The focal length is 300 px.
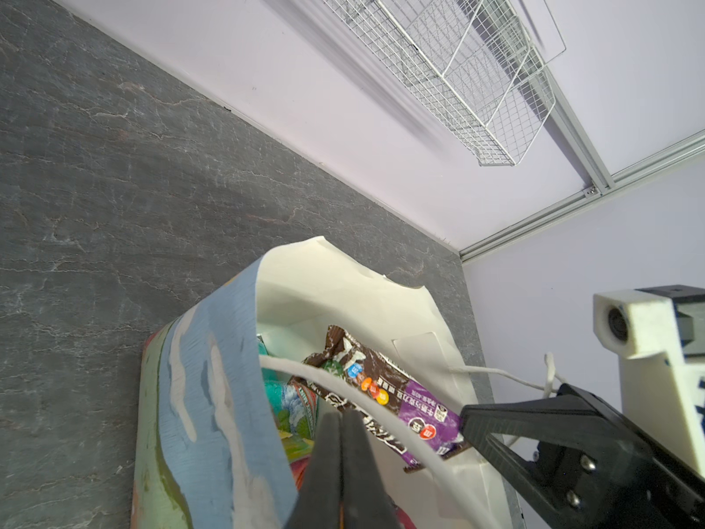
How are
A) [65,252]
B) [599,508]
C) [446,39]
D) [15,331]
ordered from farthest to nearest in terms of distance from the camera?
[446,39] > [65,252] > [15,331] > [599,508]

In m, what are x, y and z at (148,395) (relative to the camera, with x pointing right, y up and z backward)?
(-0.184, -0.110, -0.257)

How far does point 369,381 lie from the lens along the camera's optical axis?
0.661ft

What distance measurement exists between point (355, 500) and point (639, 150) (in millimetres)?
944

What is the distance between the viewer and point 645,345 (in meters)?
0.153

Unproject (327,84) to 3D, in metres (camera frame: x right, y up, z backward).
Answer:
(-0.048, 0.308, -0.539)

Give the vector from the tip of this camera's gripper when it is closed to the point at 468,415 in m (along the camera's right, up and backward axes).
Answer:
(0.078, -0.039, -0.097)

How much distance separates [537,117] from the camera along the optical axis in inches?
23.65

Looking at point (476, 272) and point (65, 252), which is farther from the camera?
point (476, 272)

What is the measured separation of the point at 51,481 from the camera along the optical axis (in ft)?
0.759

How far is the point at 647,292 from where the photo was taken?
0.541ft

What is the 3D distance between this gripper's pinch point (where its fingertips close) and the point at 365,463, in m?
0.025

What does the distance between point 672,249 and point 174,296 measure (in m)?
0.947

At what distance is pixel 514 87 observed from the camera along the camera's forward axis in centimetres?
54.4

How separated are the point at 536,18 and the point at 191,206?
0.578 m

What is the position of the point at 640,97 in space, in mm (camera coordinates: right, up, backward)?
(542, 296, -596)

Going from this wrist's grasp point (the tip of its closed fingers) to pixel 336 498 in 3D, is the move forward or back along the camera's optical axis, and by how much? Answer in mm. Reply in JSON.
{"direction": "back", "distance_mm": 31}

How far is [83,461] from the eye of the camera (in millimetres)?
248

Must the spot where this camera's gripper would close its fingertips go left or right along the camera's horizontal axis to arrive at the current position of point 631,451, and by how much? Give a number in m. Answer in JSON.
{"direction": "right", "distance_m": 0.139}

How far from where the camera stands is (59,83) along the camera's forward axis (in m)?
0.343

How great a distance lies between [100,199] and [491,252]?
0.938 meters

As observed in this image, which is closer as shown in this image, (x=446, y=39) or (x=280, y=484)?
(x=280, y=484)

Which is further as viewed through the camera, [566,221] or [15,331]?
[566,221]

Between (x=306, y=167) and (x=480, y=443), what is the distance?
1.781 feet

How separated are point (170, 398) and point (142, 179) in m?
0.295

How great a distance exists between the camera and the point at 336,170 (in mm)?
674

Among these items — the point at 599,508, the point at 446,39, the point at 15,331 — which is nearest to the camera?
the point at 599,508
